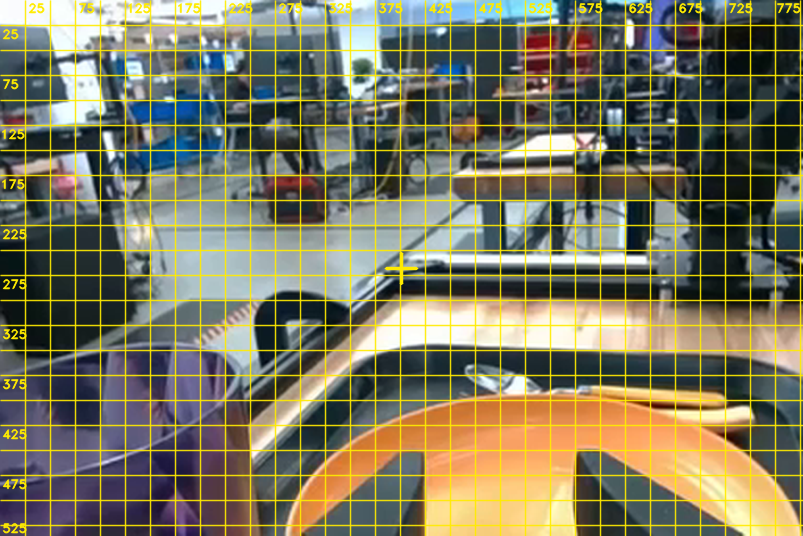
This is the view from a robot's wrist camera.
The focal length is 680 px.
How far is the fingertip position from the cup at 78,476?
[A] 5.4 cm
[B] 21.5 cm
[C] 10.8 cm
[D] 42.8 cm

[C]

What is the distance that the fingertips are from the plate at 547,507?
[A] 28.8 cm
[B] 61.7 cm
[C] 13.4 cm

[A]

